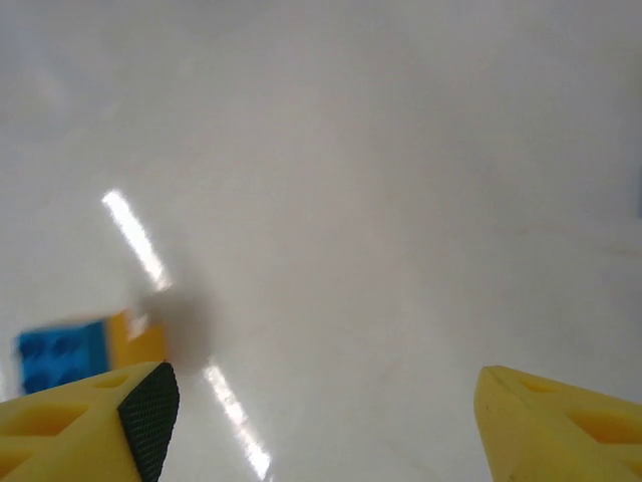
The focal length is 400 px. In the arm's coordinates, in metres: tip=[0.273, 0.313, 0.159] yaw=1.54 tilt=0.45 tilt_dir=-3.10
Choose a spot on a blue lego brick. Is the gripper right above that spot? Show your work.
Blue lego brick: pixel (58, 355)
Where the gripper would land: (332, 292)
Offset right in the picture ≈ -0.121 m
Offset up in the picture ≈ -0.019 m
Picture right, in the arm's axes = (cos(yaw), sin(yaw)) = (cos(1.54), sin(1.54)) = (0.031, 1.000)
Picture up, in the arm's axes = (-sin(yaw), cos(yaw)) = (-1.000, 0.031)
Move = offset right · picture right + offset up · picture up = -0.121 · (0.031, 1.000) + (-0.019) · (-1.000, 0.031) = (0.015, -0.122) m
New position = tip + move = (0.273, 0.313) + (0.015, -0.122) = (0.288, 0.191) m
Length of the move = √(0.015² + (-0.122)²) = 0.123 m
Lined up (within 0.02 m)? 0.123 ≥ 0.02, so no
